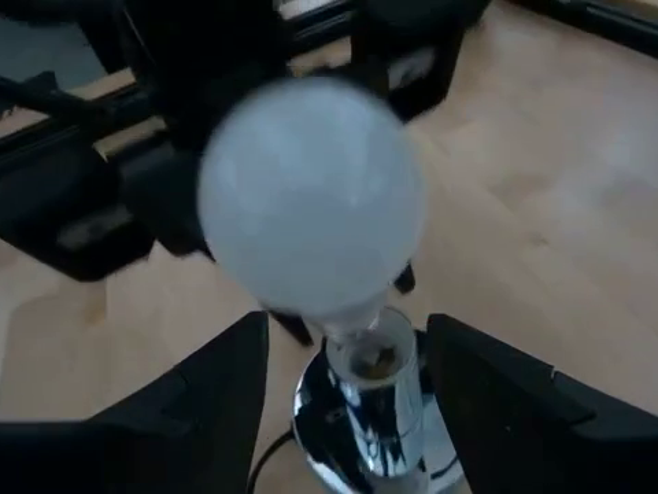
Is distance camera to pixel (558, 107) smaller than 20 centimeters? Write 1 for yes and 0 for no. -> 0
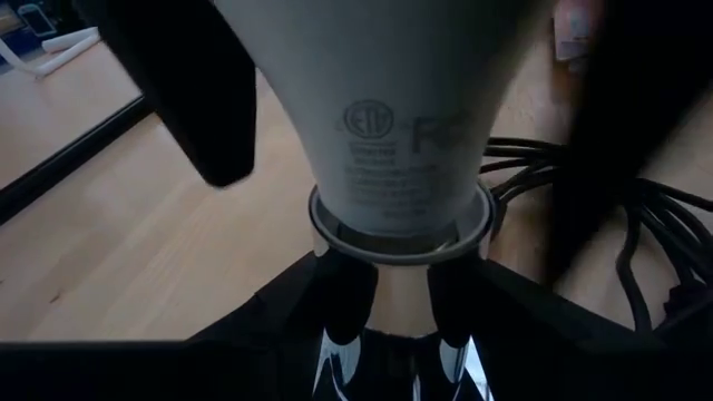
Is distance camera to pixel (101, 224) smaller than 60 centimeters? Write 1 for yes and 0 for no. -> 1
